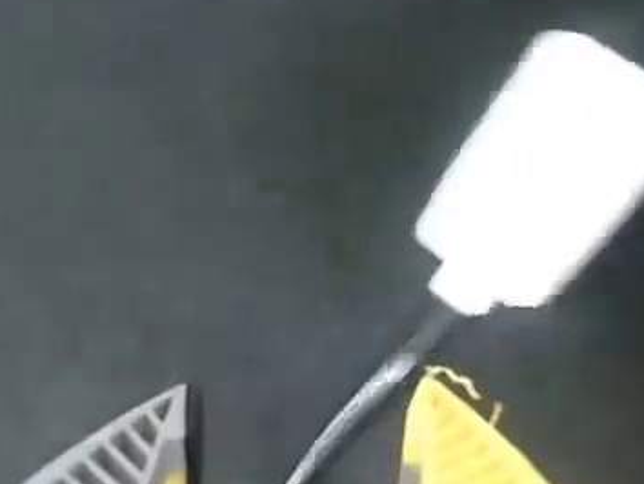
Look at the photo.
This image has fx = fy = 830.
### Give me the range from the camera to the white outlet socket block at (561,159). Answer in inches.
8 inches

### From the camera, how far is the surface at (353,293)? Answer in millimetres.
208 millimetres

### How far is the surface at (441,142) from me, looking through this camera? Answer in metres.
0.21 metres

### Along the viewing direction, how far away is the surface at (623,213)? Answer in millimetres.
189 millimetres

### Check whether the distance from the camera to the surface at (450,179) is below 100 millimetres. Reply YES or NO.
NO

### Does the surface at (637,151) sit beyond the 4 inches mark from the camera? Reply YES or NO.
YES

